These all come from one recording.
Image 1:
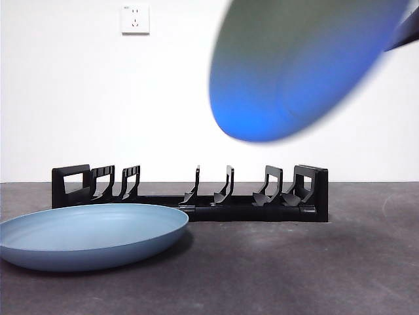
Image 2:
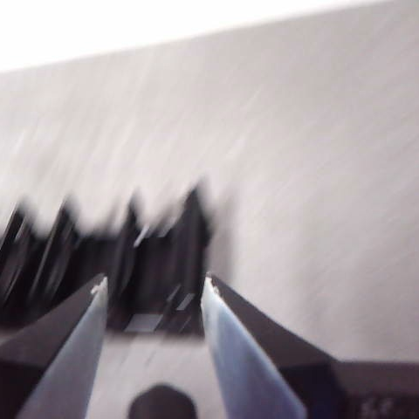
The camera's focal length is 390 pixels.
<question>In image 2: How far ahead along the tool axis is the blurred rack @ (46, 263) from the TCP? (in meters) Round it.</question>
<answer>Approx. 0.21 meters.</answer>
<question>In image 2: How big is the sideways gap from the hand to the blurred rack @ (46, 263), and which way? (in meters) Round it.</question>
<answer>Left: 0.10 meters.</answer>
